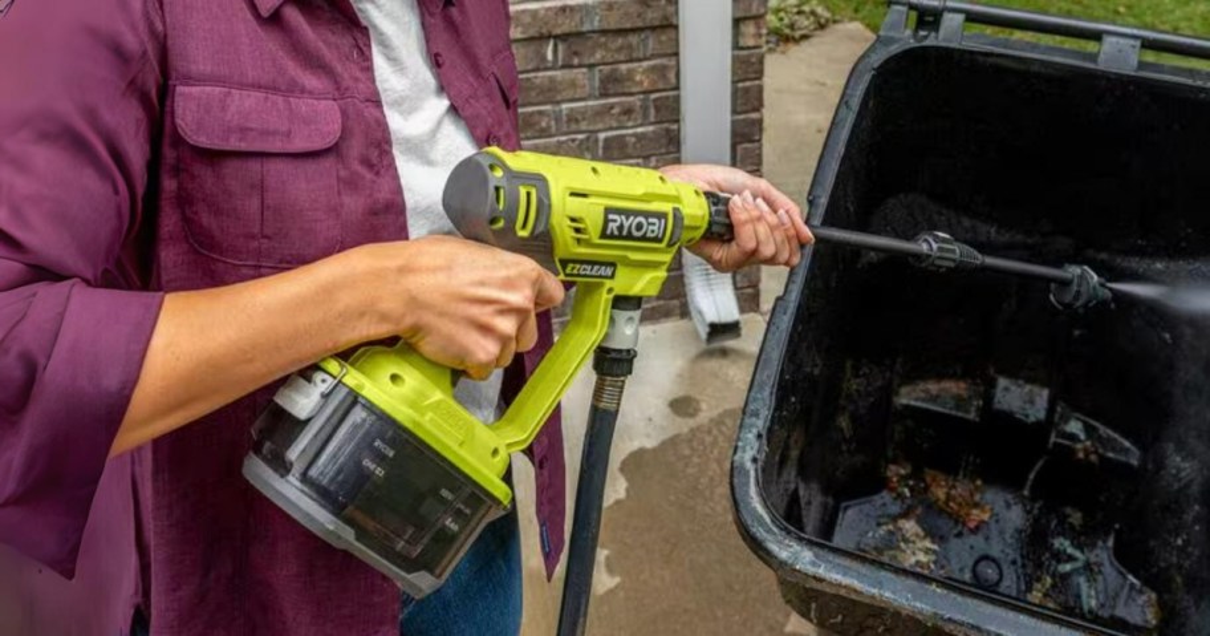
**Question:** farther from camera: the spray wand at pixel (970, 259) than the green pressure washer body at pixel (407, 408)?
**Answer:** yes

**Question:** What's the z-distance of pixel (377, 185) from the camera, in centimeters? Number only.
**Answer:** 113.6

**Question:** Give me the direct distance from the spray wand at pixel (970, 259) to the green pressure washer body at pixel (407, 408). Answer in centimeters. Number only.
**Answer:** 63.7

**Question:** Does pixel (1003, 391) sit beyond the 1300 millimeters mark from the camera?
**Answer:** yes

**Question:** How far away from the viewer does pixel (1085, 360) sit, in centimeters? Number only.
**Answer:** 191.6

